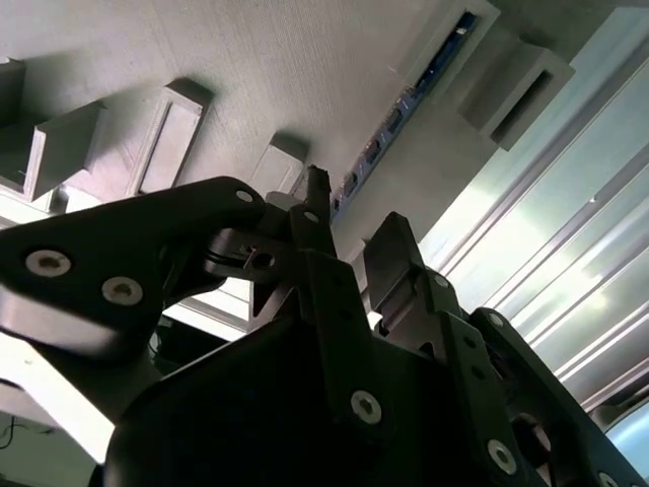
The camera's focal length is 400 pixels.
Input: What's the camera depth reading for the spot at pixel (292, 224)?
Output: The spot at pixel (292, 224) sits about 113mm away.
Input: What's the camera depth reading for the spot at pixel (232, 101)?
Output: The spot at pixel (232, 101) sits about 171mm away.
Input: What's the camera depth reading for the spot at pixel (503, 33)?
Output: The spot at pixel (503, 33) sits about 154mm away.
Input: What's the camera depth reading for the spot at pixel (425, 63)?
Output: The spot at pixel (425, 63) sits about 141mm away.
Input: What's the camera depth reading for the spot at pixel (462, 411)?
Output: The spot at pixel (462, 411) sits about 75mm away.
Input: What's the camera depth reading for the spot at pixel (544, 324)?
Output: The spot at pixel (544, 324) sits about 242mm away.
